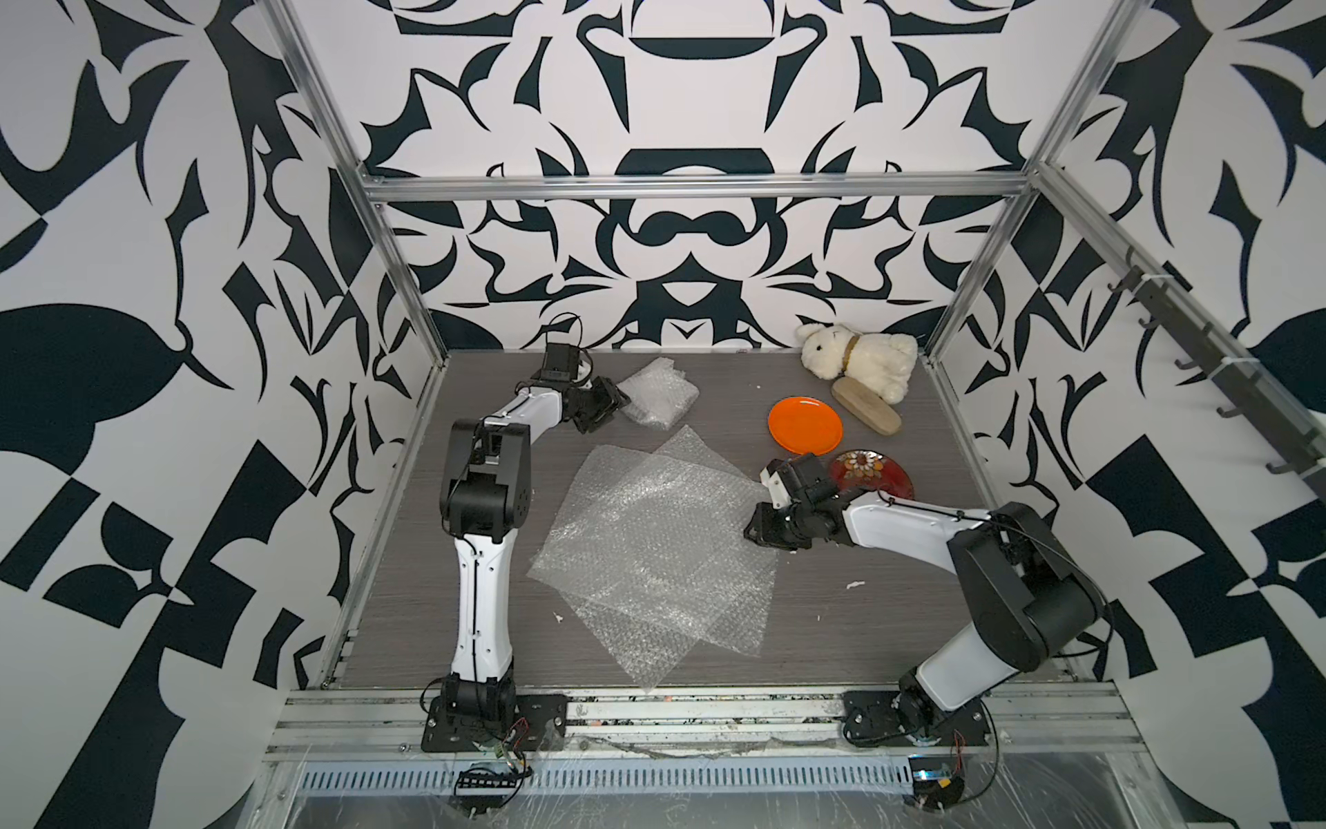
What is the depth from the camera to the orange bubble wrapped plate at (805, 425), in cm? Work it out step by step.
Actual size ≈ 15.2 cm
Opposite edges: (768, 425), (842, 425)
Size in pixels = 842 − 768 = 74 px
Focal length ≈ 520 px
Depth = focal length × actual size ÷ size in pixels = 520 × 15.2 ÷ 74 = 106.8 cm
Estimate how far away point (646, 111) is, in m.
0.859
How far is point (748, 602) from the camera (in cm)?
86.0
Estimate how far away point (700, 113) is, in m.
0.862
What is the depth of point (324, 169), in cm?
88.4
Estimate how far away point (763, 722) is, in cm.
76.8
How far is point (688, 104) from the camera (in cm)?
85.5
